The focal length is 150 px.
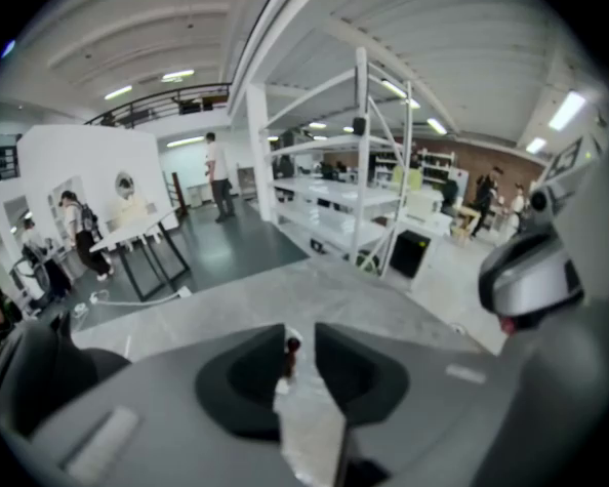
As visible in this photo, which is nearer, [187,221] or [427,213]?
[427,213]

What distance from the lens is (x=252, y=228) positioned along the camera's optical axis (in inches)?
99.84

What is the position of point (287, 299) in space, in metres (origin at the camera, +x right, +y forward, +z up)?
(-0.034, 0.303, -0.116)

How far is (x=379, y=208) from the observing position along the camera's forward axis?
3509 mm

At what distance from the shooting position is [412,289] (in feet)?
5.073

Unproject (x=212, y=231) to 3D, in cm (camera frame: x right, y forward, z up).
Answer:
(-165.2, 252.1, 23.2)

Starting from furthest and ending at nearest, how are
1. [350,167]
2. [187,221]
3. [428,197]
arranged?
1. [350,167]
2. [187,221]
3. [428,197]

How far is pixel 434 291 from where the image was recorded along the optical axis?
4.982ft

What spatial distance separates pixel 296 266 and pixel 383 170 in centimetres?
654.9

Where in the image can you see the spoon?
(290, 348)

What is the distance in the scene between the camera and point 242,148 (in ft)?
15.691

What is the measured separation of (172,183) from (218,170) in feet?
9.587

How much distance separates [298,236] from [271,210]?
30.55 inches

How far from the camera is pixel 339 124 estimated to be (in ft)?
14.670

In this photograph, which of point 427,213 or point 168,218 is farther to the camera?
point 168,218

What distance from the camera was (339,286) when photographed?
0.331m

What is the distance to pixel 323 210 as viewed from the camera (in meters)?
2.066

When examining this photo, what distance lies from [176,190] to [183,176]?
3.871 ft
